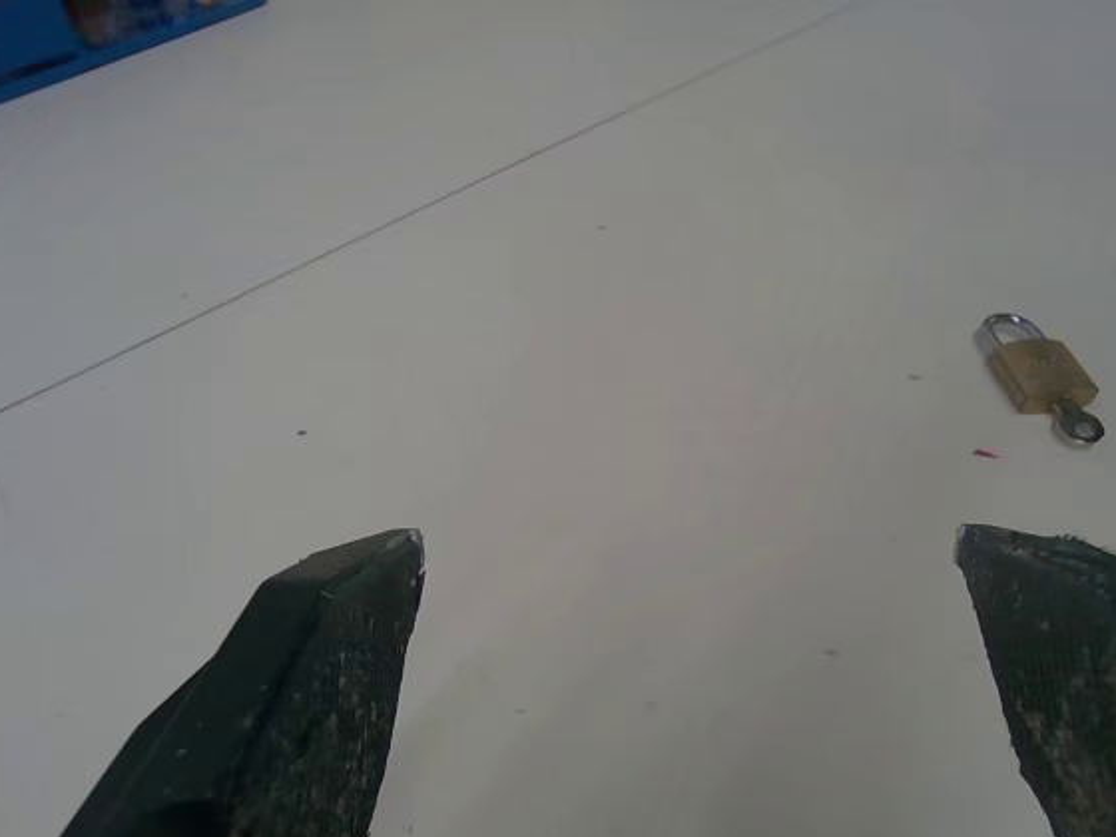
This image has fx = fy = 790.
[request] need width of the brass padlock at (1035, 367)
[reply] Approx. 2.3 cm
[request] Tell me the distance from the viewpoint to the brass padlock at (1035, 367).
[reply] Approx. 23.4 cm
